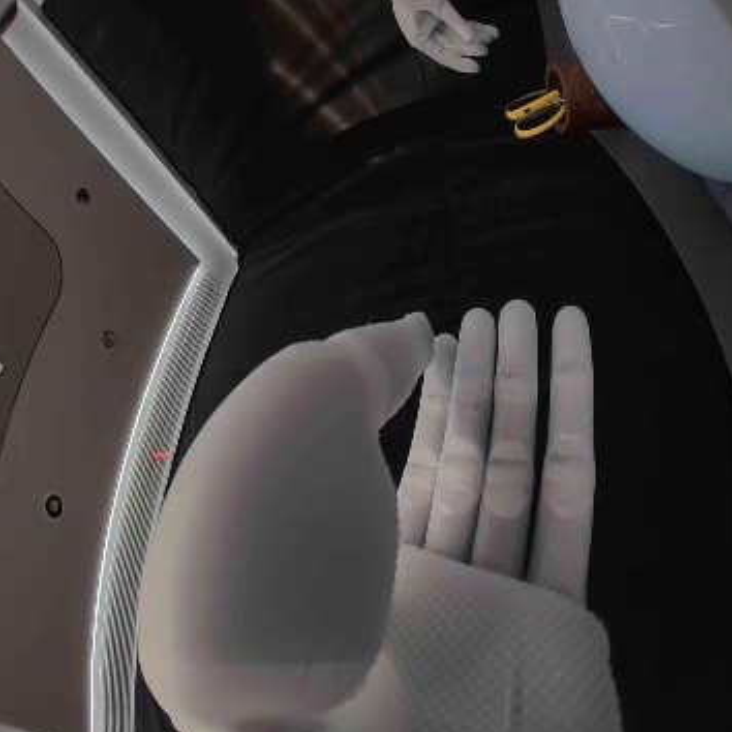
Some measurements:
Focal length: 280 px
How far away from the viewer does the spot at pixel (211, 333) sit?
roughly 1230 millimeters

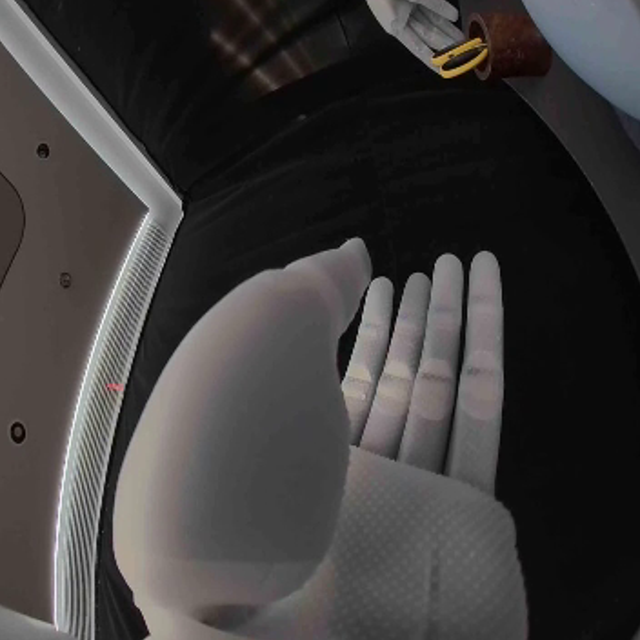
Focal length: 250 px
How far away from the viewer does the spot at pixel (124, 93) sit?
roughly 797 millimeters

